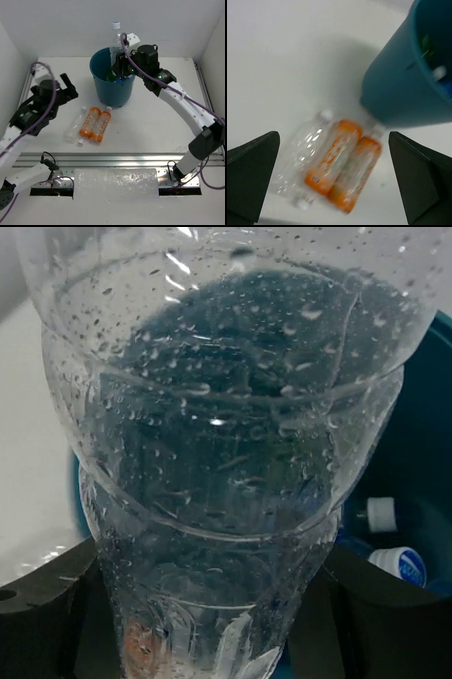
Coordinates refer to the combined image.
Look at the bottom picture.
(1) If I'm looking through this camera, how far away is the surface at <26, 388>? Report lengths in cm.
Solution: About 59.8 centimeters
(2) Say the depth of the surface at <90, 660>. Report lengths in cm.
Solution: About 7.8 centimeters
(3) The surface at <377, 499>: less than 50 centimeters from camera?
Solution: Yep
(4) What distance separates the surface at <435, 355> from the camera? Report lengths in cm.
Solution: About 27.5 centimeters
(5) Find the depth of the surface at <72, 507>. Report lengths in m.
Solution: About 0.515 meters
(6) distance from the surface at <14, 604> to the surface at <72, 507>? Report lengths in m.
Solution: About 0.478 meters
